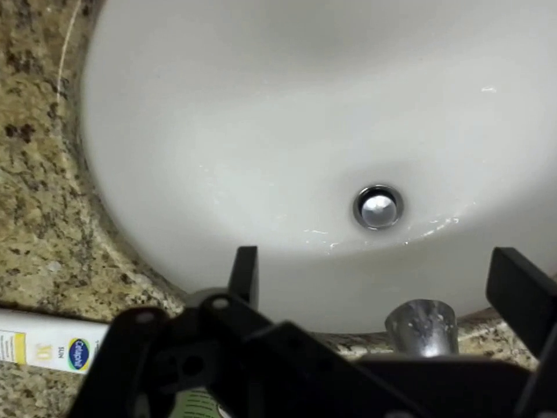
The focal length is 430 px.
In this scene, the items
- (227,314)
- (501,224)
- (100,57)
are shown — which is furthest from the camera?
(501,224)

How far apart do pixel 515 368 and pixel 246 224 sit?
0.255m

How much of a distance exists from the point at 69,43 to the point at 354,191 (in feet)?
0.689

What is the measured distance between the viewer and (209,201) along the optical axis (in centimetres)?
32.6

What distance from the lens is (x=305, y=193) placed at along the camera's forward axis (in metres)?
0.319

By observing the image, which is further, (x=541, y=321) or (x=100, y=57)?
(x=100, y=57)

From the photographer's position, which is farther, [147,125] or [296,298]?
[296,298]

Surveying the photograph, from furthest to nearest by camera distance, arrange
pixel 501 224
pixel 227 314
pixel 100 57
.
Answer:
pixel 501 224
pixel 100 57
pixel 227 314

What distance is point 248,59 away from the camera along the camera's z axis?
10.74 inches

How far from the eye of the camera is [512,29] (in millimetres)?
252

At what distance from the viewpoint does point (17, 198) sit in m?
0.315

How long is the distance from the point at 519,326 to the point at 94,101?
27.2 centimetres

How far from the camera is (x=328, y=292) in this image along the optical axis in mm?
345

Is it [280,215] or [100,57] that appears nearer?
[100,57]

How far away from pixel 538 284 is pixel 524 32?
194 mm

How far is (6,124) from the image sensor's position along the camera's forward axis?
11.54 inches

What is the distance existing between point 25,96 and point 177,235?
0.137m

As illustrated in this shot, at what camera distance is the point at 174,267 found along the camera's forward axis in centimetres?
34.6

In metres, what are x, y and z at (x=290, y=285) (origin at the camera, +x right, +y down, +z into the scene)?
(0.010, 0.063, 0.348)

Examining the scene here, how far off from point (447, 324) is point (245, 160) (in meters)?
0.173

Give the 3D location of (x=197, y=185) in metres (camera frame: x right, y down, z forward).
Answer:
(-0.060, -0.017, 0.319)

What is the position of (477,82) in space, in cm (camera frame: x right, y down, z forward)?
(12.8, -8.2, 27.0)

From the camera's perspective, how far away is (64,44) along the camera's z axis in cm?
26.9
